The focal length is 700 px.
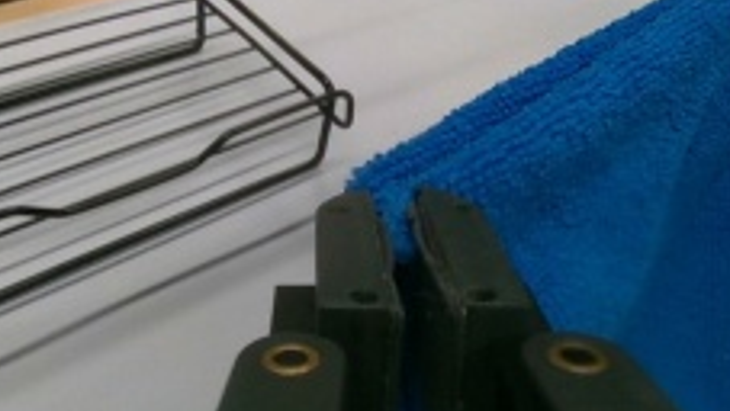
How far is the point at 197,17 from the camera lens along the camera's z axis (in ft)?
1.17

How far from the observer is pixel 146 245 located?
26.7cm

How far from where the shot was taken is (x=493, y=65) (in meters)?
0.40

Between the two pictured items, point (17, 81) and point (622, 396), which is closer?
point (622, 396)

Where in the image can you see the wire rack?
(27, 130)

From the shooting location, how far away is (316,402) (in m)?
0.06

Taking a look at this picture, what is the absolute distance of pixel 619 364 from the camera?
0.07 metres

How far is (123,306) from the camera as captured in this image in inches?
9.67

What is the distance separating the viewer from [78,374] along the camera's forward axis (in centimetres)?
22.4

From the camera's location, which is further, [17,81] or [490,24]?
[490,24]

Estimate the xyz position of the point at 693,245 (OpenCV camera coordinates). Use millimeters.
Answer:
(78, 10, 172)

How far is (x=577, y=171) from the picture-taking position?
0.14 m

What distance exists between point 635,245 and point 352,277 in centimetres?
9.3

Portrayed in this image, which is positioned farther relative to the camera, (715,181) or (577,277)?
(715,181)

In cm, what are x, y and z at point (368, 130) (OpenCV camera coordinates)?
(0.1, -3.7, 34.0)

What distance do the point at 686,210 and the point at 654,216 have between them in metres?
0.01

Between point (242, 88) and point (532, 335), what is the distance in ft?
0.96
